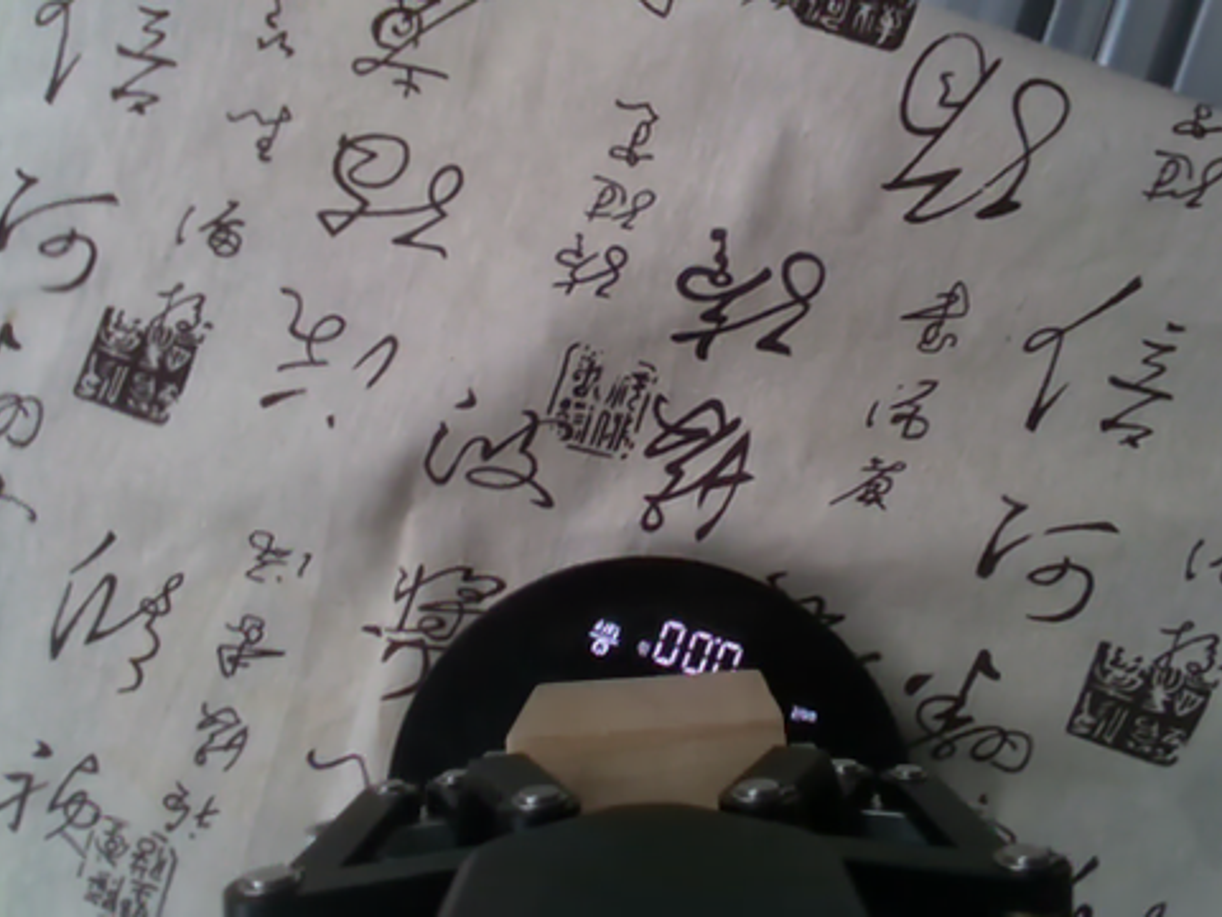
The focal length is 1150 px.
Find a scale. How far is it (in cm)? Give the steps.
Pixel: (515, 643)
Edge pixels: (423, 675), (860, 661)
Size in the image = √((860 − 423)² + (675 − 661)²) = 437 px
True size ≈ 12.1 cm
Distance = focal length × true size ÷ size in the image = 1150 × 12.1 ÷ 437 = 31.8 cm
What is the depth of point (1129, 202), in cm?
31.3
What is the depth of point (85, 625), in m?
0.347
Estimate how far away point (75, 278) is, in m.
0.341
